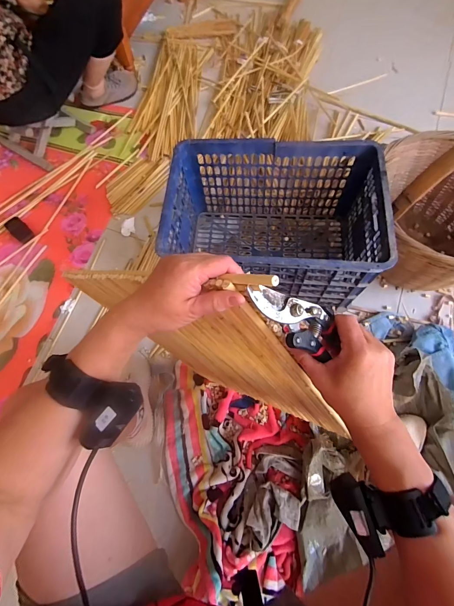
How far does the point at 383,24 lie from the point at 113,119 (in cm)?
141.2

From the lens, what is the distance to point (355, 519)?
0.303 metres

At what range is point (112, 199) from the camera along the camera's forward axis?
1.047 meters

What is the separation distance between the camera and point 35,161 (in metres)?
1.135

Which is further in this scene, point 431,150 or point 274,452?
point 431,150

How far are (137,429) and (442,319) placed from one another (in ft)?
2.945

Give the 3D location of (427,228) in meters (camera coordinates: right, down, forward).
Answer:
(0.658, -0.246, 0.994)

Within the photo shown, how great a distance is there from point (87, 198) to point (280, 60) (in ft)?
3.212

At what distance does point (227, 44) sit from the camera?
1368 mm

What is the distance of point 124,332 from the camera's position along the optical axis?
0.301m

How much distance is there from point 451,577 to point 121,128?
4.662 ft

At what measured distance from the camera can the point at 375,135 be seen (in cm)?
111.8

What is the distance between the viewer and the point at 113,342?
11.83 inches

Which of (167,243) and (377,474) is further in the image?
(167,243)

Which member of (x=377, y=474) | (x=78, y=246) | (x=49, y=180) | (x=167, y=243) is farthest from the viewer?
(x=49, y=180)

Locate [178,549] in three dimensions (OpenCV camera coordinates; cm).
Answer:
(-11.6, 58.4, 71.7)

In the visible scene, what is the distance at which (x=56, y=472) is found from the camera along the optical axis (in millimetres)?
308

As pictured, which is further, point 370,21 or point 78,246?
point 370,21

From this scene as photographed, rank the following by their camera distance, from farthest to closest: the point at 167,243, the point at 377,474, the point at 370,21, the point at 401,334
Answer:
the point at 370,21 > the point at 401,334 > the point at 167,243 > the point at 377,474

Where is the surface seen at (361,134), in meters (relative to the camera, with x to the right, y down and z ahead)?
(0.508, -0.638, 1.145)

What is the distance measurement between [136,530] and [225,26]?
1911 millimetres

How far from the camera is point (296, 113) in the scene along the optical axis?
3.827ft

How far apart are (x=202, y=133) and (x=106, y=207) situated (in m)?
0.469
